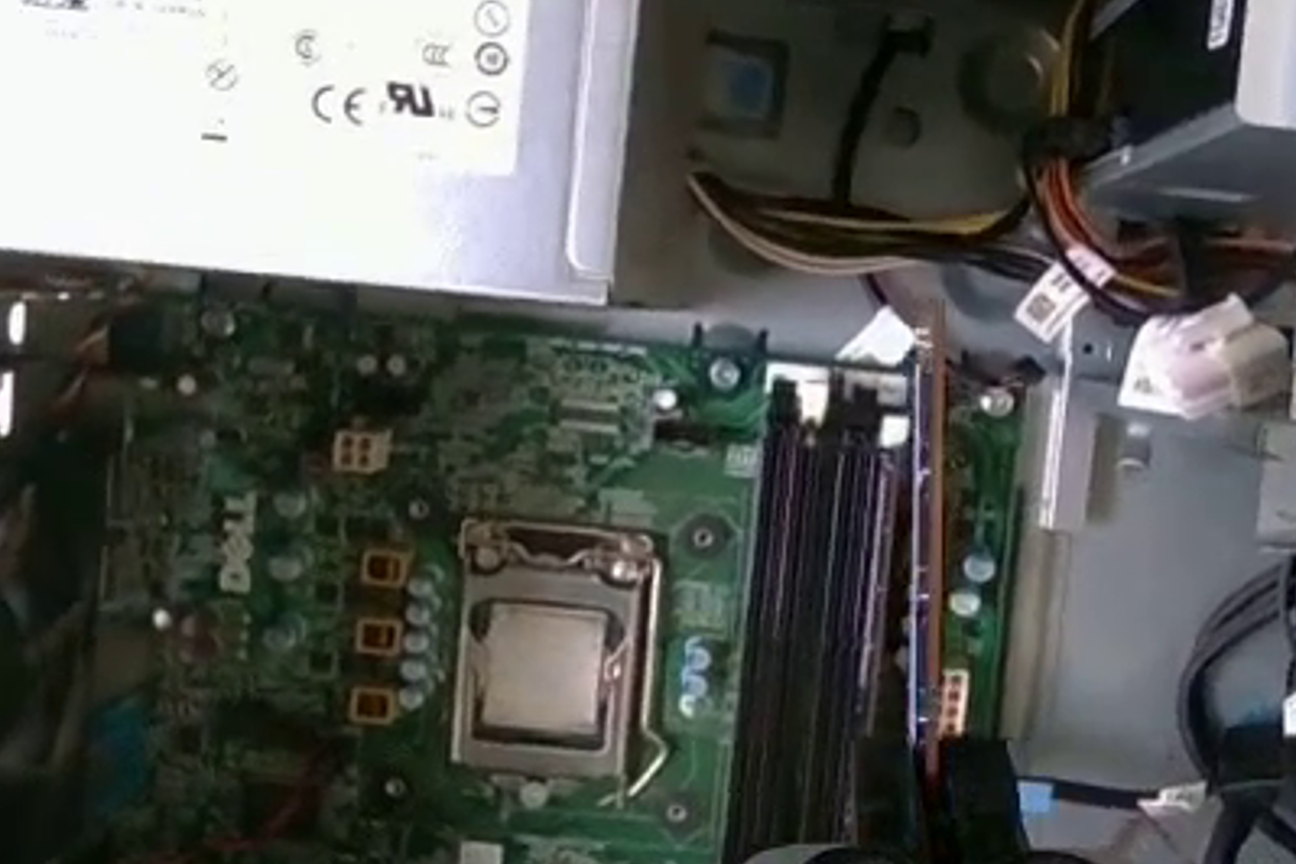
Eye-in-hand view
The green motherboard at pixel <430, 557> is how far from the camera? 33.7 centimeters or so.
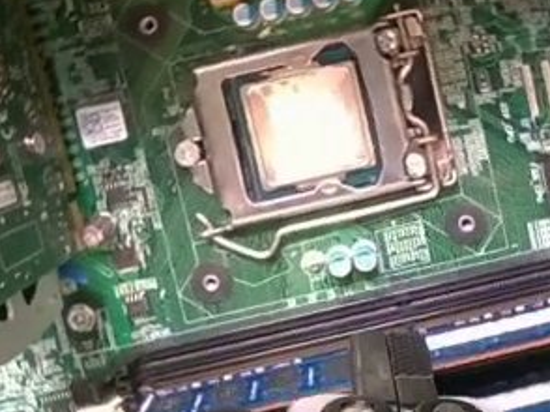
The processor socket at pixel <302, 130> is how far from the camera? 20.5 centimeters or so.
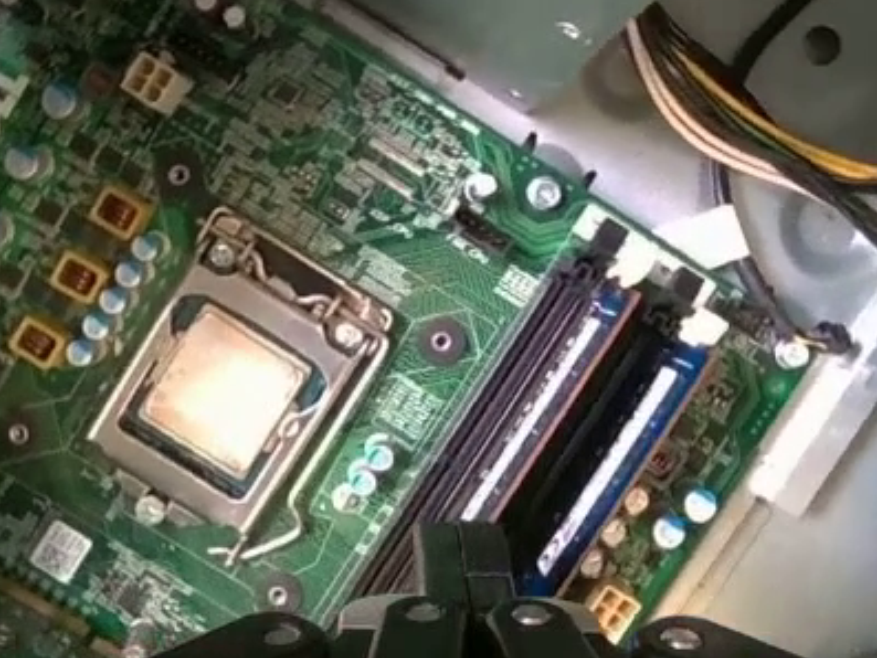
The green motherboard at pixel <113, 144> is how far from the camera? 21.0 centimeters or so.
